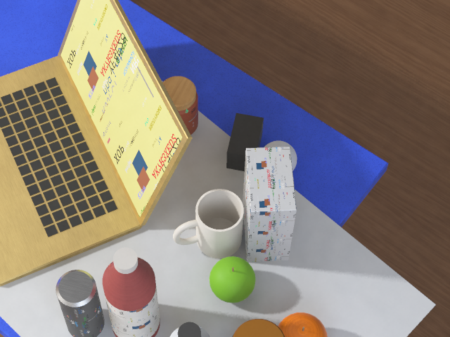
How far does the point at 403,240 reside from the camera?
245.3 cm

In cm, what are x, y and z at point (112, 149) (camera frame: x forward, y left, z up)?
(156.7, 17.0, 2.9)

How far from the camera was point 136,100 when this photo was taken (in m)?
1.48

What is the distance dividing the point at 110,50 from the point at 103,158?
0.17 metres

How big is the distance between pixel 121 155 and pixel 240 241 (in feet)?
0.72

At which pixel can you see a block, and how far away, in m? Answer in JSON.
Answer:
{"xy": [243, 139], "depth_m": 1.563}

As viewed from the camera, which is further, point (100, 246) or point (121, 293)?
point (100, 246)

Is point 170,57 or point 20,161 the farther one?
point 170,57

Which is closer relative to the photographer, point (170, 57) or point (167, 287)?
point (167, 287)

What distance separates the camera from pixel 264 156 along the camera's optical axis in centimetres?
141.8

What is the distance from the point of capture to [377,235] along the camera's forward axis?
2.46 meters

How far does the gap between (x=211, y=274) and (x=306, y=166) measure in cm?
25.4

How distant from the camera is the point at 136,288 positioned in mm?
1305

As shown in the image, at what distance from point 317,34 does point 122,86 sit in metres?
1.32

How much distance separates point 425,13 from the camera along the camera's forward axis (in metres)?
2.79

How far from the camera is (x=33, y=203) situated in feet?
5.07

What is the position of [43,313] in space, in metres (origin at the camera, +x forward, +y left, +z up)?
(1.472, 0.258, -0.207)

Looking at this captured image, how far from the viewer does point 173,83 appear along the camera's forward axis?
1557 millimetres

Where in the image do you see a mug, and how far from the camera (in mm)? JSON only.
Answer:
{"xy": [216, 217], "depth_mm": 1545}
